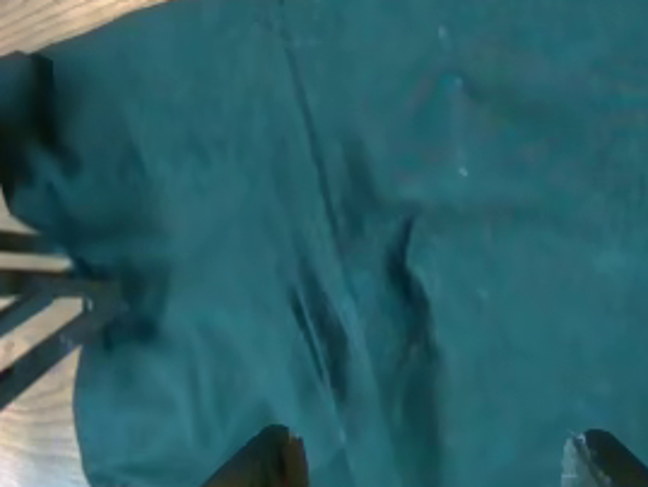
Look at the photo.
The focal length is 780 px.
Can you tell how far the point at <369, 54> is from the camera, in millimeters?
270 millimeters
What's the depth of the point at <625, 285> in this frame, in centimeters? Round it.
23 centimeters
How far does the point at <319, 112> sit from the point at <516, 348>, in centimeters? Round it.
11 centimeters
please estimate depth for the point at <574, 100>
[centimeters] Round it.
23 centimeters
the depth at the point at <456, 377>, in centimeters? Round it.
28 centimeters
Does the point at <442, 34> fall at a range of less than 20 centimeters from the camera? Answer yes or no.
no
